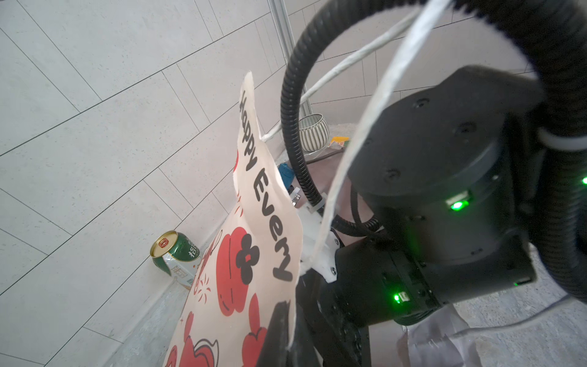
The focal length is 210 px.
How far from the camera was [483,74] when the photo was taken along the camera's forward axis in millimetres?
77

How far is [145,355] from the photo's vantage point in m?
0.360

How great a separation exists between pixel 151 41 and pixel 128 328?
540mm

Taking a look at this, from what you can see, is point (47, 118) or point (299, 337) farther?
point (47, 118)

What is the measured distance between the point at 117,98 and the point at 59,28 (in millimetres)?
100

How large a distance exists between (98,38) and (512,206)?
0.532m

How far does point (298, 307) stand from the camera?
0.267ft

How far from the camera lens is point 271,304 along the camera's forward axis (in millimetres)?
87

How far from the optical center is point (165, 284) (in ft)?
1.534

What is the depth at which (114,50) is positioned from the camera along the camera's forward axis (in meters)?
0.355

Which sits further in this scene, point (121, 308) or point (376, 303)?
point (121, 308)

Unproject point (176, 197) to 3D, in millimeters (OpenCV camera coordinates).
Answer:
(-248, 6, 472)

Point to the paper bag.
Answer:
[250, 253]

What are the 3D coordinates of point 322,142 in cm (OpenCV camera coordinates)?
(11.6, -14.5, 61.7)

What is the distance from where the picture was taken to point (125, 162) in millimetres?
390

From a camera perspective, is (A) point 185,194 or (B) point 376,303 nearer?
(B) point 376,303

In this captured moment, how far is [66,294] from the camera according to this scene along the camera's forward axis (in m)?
0.347
